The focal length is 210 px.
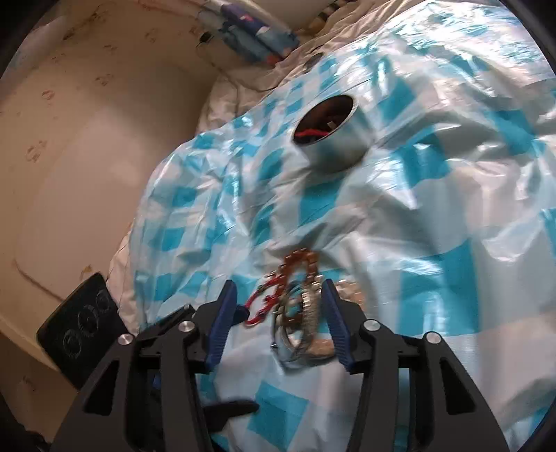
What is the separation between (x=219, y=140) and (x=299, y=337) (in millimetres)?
589

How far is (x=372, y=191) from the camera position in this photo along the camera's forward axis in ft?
0.55

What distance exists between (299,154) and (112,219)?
29.48 inches

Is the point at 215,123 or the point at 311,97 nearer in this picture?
the point at 311,97

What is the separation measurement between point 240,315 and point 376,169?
0.17m

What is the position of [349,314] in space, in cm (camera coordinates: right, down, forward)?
(3.2, 3.7, 8.8)

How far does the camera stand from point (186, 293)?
0.34 m

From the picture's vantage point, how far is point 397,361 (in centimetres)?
5.5

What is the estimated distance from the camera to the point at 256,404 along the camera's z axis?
8.1 cm

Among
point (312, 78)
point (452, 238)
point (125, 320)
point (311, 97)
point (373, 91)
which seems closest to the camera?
point (452, 238)

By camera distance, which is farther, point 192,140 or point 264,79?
point 264,79

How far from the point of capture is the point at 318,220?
20.3 cm

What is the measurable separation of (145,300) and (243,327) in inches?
10.90

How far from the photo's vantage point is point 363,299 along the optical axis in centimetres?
13.8

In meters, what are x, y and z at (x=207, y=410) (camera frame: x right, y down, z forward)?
(-0.037, 0.091, 0.077)

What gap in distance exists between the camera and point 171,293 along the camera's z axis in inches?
14.10

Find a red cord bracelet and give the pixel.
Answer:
(267,303)

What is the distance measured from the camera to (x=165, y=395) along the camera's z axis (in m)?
0.04
